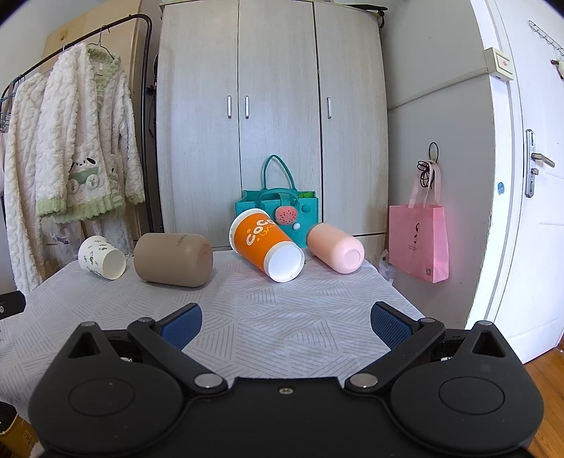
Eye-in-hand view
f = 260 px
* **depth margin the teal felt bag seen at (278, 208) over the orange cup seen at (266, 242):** 51.9 centimetres.
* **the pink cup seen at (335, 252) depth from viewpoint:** 38.4 centimetres.
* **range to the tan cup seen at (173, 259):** 32.9 centimetres.
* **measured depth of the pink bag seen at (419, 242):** 86.8 centimetres.
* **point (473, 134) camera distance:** 60.0 centimetres.
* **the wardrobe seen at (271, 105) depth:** 97.8 centimetres.
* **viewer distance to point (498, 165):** 53.4 centimetres.
